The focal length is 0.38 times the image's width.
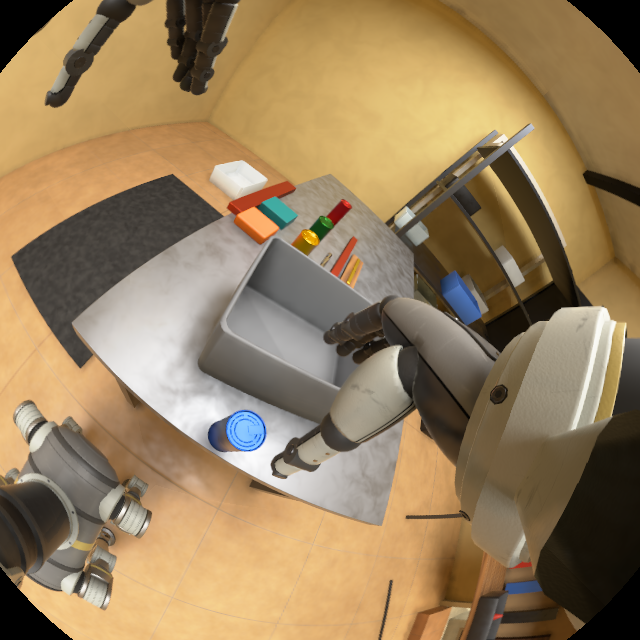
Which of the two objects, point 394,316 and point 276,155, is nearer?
point 394,316

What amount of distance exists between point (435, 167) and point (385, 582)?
3.983 m

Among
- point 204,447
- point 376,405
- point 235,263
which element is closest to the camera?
point 376,405

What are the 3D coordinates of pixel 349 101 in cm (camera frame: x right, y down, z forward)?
(34.1, -252.5, 200.1)

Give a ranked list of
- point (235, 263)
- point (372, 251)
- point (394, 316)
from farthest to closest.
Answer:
point (372, 251)
point (235, 263)
point (394, 316)

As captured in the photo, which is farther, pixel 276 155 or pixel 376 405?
pixel 276 155

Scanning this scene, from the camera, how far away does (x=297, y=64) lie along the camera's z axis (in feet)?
5.830

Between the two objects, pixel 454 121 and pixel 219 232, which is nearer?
pixel 219 232

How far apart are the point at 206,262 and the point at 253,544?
130.1 centimetres

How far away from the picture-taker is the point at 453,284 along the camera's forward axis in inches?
80.17

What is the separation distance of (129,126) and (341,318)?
3.155 m

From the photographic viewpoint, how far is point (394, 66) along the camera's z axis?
154.7cm

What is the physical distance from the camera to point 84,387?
2.361 ft

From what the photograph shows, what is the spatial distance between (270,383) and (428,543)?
2.385 meters

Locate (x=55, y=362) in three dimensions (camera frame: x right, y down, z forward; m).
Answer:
(-1.258, 0.202, 0.649)

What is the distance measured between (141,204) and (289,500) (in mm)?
2189

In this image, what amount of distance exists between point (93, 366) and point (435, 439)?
1349mm

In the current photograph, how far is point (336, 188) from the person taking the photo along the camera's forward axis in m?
1.400

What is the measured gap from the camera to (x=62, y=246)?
822 mm

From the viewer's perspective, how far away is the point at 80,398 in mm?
684

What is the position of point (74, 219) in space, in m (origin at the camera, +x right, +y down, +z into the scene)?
(-1.620, -0.663, 0.915)

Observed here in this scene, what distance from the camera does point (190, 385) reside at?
15.79 inches

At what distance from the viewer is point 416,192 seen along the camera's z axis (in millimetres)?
2489
